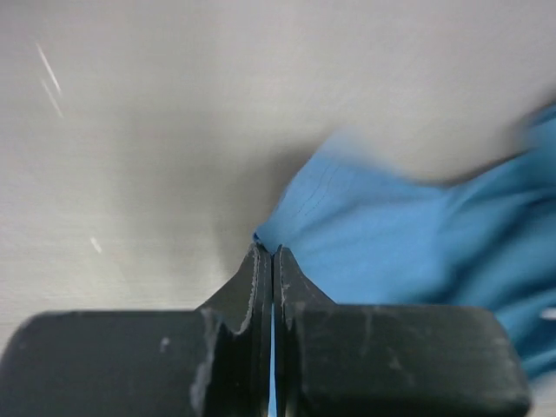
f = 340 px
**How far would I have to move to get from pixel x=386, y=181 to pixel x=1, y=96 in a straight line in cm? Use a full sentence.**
Pixel x=386, y=181 and pixel x=1, y=96 are 28.1 centimetres apart.

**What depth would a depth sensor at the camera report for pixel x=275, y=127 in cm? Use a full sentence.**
From the lens, pixel x=275, y=127 is about 26.3 centimetres away.

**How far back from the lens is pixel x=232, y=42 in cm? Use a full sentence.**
Pixel x=232, y=42 has a depth from the camera of 25.2 centimetres.

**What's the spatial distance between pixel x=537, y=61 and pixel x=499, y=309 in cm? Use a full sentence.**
A string stretched from pixel x=537, y=61 to pixel x=499, y=309 would measure 22.6 centimetres.

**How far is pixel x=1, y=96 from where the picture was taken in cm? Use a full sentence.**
In this image, the depth of pixel x=1, y=96 is roughly 22.5 centimetres.

